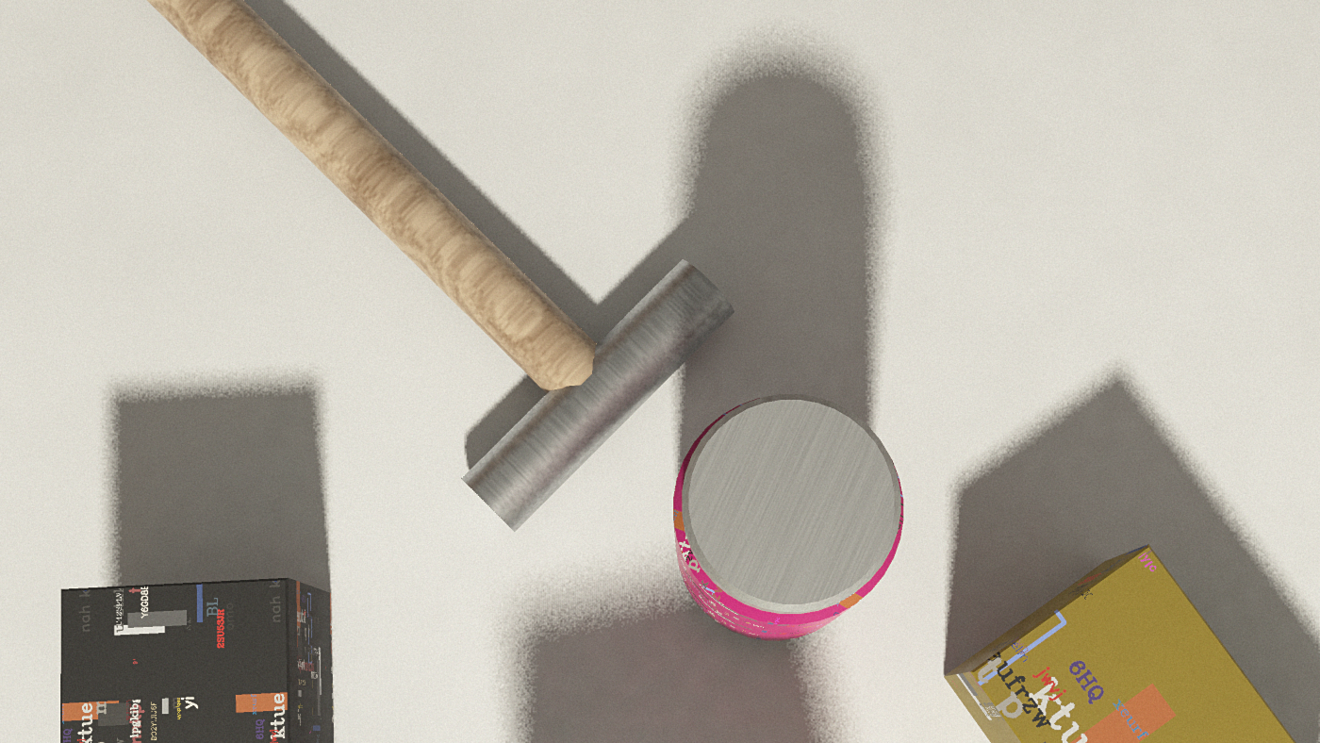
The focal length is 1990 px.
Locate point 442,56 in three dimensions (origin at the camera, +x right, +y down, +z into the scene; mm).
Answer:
(-81, -117, 739)

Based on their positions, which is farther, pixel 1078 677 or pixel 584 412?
pixel 584 412

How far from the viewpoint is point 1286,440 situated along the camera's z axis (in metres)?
0.709

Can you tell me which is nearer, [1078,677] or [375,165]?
[1078,677]

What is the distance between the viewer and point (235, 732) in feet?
2.037

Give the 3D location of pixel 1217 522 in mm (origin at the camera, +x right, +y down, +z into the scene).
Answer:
(198, 54, 705)

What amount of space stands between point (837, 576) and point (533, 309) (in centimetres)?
18.2

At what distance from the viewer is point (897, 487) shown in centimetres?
56.8

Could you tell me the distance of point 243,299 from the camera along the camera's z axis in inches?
28.52

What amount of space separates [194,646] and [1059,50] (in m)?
0.375

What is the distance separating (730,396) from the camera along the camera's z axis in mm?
715

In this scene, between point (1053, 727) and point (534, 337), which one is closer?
point (1053, 727)

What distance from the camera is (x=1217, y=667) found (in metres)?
0.627

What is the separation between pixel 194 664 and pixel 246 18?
23.9 centimetres

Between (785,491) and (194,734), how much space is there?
205mm

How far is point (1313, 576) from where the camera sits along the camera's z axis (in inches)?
27.59

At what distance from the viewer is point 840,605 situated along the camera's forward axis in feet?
1.902
